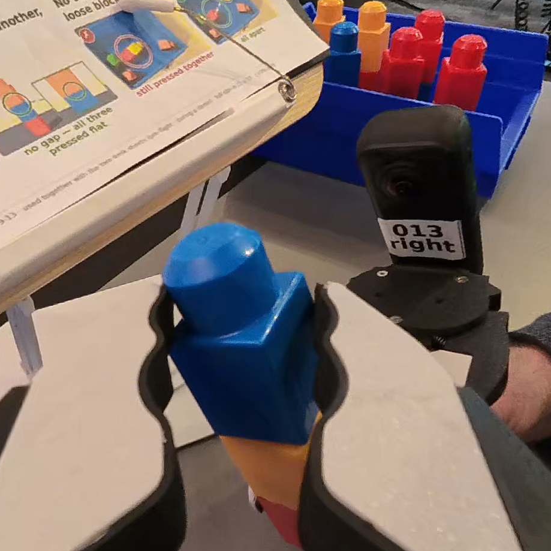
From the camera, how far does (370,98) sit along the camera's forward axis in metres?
0.462

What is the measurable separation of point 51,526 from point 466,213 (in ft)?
0.699

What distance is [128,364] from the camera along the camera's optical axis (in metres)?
0.093

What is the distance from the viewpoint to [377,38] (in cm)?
53.3

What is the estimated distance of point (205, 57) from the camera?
267mm

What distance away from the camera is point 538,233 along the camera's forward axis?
18.79 inches

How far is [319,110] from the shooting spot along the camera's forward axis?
0.496m

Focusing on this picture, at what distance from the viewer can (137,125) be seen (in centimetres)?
22.8

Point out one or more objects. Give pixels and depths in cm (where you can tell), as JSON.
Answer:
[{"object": "yellow block", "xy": [271, 464], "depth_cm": 14.5}, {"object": "blue bin", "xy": [504, 125]}, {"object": "red block", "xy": [283, 521]}, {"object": "blue block", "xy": [246, 355], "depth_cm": 11.7}]

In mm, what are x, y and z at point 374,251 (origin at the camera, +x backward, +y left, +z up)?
(-457, -89, 19)

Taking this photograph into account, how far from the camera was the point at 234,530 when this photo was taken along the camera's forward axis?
266 mm

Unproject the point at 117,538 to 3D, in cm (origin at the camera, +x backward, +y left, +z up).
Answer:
(-6.0, 2.2, -3.6)
